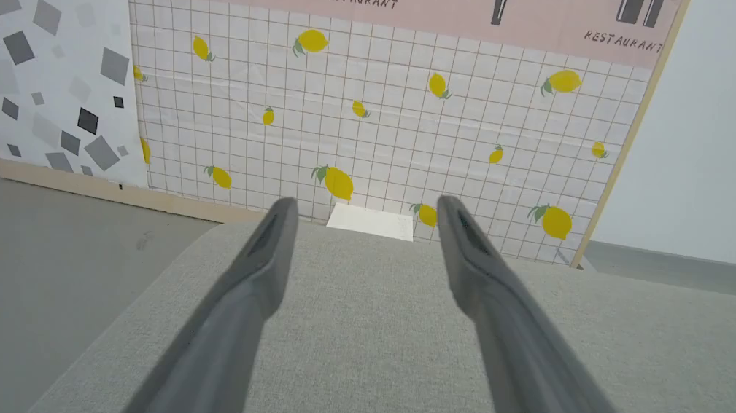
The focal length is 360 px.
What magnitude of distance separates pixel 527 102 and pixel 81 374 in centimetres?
85.7

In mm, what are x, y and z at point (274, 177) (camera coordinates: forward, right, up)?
(933, -247, 78)

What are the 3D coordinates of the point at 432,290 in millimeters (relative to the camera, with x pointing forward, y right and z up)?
(368, 64, -84)

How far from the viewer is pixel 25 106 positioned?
0.902 m

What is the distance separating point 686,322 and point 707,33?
859mm

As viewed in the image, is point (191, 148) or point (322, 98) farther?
point (191, 148)

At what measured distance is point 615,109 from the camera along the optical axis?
0.781 m

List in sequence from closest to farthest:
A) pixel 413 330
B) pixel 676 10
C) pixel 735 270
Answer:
1. pixel 413 330
2. pixel 676 10
3. pixel 735 270

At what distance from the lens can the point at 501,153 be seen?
0.848 meters

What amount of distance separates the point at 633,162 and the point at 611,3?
0.474 meters

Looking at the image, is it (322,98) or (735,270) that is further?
(735,270)

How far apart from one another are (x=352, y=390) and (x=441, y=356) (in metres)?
0.079

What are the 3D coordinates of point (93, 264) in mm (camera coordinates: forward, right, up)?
(808, -643, -136)

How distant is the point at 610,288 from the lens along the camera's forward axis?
0.423m

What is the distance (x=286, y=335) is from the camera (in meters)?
0.295

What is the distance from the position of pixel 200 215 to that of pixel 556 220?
0.950 metres

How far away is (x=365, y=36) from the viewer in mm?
761

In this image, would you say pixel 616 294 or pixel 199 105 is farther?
pixel 199 105

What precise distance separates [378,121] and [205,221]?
57.4cm

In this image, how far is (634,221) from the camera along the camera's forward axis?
106.9 centimetres

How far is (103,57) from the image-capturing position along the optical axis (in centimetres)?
82.2

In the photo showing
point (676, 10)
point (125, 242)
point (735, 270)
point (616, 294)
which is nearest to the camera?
point (616, 294)

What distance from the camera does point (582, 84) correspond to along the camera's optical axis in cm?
76.5
